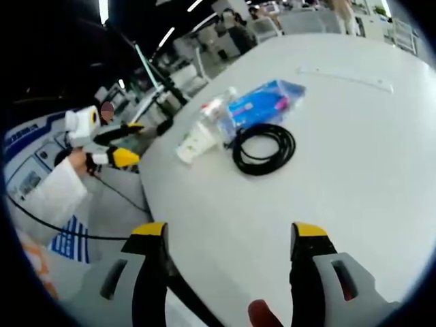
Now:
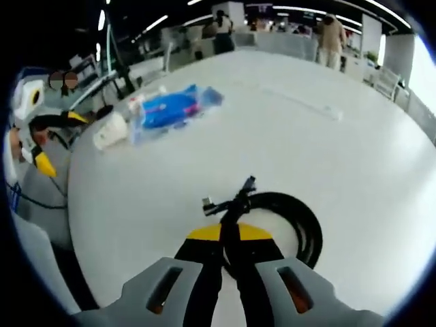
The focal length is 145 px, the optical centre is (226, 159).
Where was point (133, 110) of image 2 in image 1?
[211, 115]
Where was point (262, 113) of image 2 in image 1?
[339, 96]
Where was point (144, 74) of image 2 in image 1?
[181, 85]
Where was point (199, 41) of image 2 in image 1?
[216, 41]
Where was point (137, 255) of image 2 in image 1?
[282, 251]
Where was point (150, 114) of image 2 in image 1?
[239, 115]
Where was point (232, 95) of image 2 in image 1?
[304, 84]
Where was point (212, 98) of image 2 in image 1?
[294, 90]
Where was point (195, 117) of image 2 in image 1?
[288, 110]
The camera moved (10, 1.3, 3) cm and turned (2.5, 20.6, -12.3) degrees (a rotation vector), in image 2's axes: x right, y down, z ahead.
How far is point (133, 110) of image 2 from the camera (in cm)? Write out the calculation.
In image 1: (211, 115)
Lens distortion: too large to triangulate
Depth ≈ 30.6 cm
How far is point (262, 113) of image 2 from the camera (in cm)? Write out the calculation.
In image 1: (339, 96)
Lens distortion: too large to triangulate
Depth ≈ 26.5 cm
